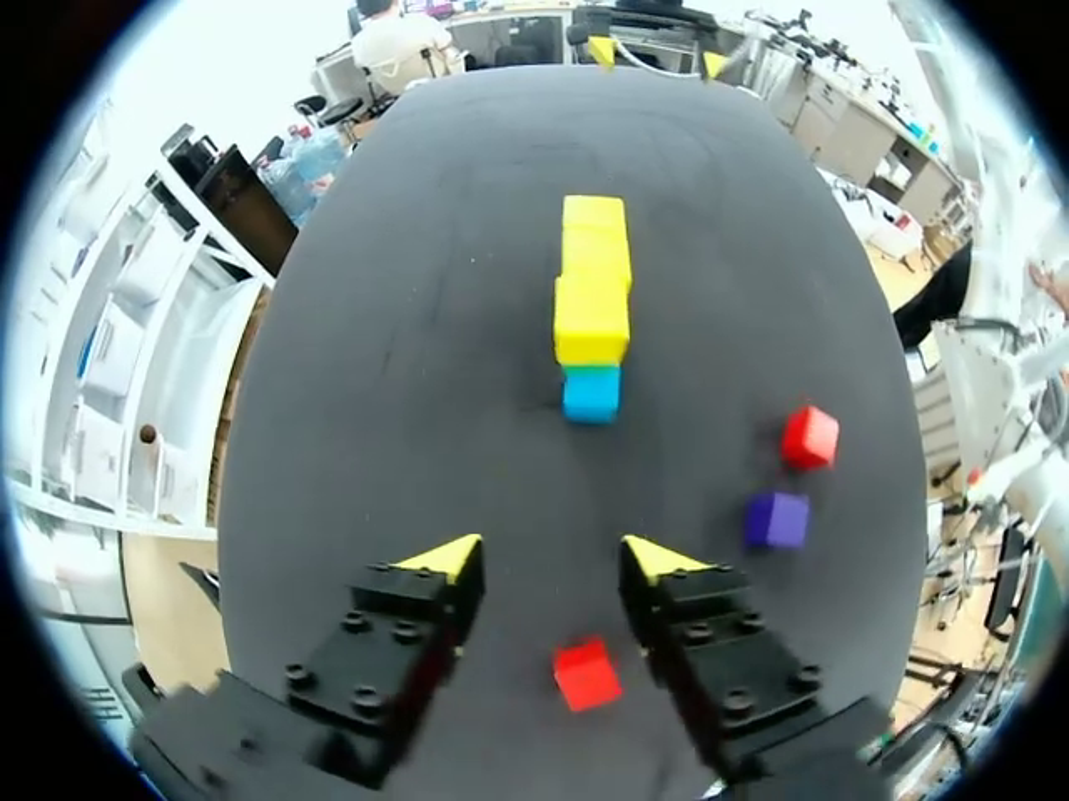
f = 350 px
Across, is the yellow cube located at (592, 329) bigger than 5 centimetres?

no

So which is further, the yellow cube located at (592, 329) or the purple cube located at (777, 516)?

the purple cube

